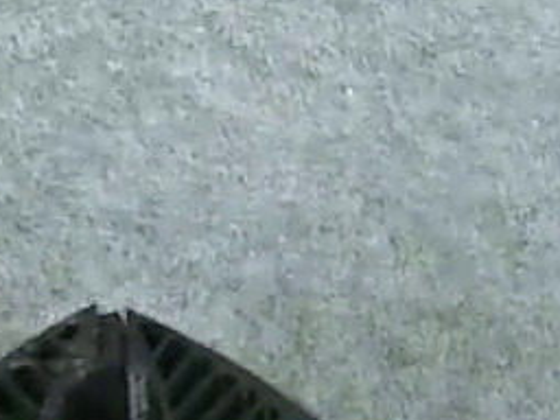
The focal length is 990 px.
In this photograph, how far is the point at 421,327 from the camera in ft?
0.799

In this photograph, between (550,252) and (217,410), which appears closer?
(217,410)

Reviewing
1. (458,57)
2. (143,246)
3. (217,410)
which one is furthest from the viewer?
(458,57)

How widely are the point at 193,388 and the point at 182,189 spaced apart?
5.01 inches

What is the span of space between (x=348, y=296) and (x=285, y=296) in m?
0.016

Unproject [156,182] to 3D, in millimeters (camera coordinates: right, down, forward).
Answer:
(-30, -7, 239)

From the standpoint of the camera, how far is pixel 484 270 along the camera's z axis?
255 millimetres

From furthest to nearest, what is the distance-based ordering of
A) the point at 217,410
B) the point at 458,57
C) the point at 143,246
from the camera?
the point at 458,57 → the point at 143,246 → the point at 217,410

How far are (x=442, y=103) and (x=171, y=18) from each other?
77mm

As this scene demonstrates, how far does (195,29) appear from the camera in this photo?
10.31 inches

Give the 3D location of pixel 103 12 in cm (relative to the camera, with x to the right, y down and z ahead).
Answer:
(-4.6, -5.2, 25.6)

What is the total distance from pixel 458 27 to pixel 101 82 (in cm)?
10.7

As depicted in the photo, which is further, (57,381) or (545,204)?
(545,204)

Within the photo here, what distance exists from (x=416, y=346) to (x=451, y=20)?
101mm

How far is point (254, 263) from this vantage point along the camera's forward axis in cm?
23.8

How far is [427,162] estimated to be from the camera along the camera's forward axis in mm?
265

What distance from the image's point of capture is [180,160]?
243 mm

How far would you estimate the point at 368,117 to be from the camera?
0.872 ft

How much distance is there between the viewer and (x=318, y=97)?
26.3cm

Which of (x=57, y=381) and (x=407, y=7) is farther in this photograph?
(x=407, y=7)

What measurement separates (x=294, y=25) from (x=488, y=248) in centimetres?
7.9

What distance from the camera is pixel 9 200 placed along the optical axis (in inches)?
8.92

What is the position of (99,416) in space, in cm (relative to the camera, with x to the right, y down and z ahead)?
(-2.2, 2.6, 12.2)
